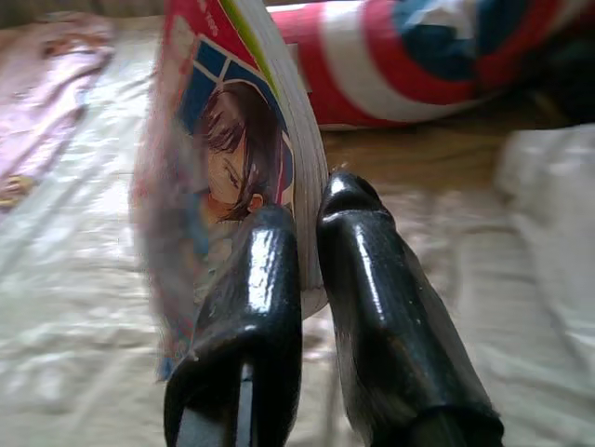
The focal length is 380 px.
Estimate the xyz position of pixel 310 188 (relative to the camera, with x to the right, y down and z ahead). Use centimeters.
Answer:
(0.4, -0.8, 8.9)

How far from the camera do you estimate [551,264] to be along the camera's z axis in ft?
1.362

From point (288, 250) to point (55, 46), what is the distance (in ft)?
4.132

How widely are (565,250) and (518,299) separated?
75 millimetres

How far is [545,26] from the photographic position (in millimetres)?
540

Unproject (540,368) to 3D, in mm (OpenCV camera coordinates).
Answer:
(250, 146, 372)

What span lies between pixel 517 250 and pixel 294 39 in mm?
448

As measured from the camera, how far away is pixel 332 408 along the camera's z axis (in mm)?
374

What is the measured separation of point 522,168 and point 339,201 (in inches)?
20.56

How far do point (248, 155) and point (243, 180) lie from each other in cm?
1.1

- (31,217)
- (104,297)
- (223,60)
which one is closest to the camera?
(223,60)

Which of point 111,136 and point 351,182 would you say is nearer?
point 351,182

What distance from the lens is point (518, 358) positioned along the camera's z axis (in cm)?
38.3

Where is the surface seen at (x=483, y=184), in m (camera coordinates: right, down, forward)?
(0.290, -0.057, 0.561)

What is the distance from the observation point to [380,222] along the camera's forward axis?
72 millimetres

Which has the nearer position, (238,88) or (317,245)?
(317,245)

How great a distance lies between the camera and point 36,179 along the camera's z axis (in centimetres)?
68.8

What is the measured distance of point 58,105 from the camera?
0.834 meters

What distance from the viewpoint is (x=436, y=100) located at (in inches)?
23.24

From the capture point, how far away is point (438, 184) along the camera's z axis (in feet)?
1.901

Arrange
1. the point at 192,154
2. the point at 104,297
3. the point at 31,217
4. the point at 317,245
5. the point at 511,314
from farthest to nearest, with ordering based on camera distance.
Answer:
the point at 31,217 > the point at 104,297 > the point at 511,314 > the point at 192,154 > the point at 317,245

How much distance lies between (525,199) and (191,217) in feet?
1.546

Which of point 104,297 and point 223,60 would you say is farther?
point 104,297
